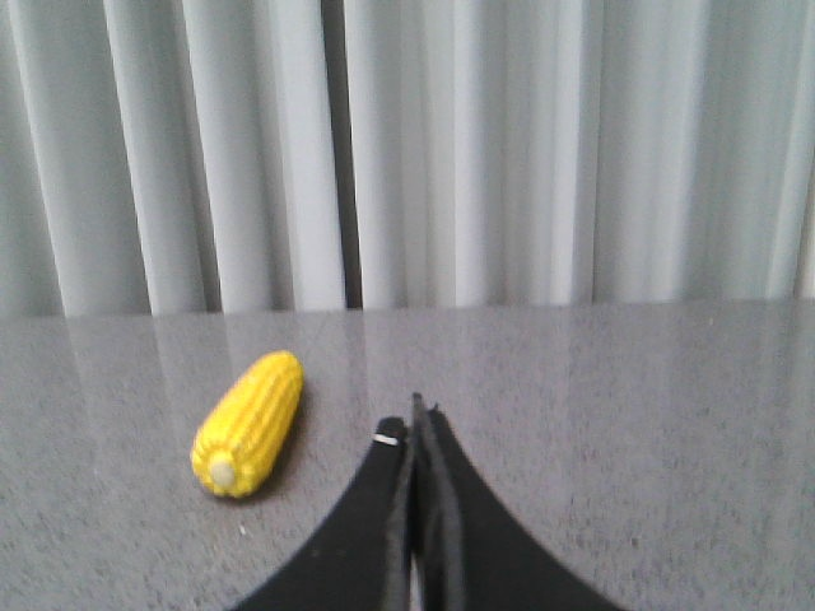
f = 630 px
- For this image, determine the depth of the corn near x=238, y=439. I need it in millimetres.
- about 381 millimetres
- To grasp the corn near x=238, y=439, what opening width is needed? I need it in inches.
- about 1.9 inches
